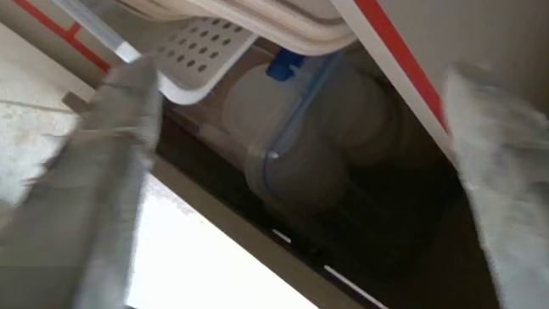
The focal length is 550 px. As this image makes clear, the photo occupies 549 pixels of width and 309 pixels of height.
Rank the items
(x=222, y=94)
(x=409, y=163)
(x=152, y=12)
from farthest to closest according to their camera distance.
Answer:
1. (x=409, y=163)
2. (x=222, y=94)
3. (x=152, y=12)

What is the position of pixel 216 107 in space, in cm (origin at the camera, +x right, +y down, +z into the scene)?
(-6.2, -5.0, 57.2)

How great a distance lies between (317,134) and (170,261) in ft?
1.365

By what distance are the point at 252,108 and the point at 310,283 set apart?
0.249 meters

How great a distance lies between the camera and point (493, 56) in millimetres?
313

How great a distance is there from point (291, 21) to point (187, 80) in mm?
155

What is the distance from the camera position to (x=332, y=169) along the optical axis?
577mm

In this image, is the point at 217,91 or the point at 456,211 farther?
the point at 456,211

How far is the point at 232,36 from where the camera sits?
468mm

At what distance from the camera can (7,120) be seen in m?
0.631

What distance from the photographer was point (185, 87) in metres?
0.446

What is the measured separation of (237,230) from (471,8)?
0.197 meters

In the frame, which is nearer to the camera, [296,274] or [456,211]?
[296,274]

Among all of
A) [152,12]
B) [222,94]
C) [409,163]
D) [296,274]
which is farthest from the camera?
[409,163]

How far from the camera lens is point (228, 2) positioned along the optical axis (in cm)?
29.8

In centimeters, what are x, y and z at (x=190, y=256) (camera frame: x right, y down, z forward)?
(-13.5, 16.1, 88.3)

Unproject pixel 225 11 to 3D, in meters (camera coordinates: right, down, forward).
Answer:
(-0.028, -0.080, 0.302)

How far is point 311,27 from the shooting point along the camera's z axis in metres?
0.331

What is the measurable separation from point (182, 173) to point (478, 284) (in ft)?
1.236

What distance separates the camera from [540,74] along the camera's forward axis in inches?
14.03

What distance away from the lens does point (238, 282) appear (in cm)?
97.1
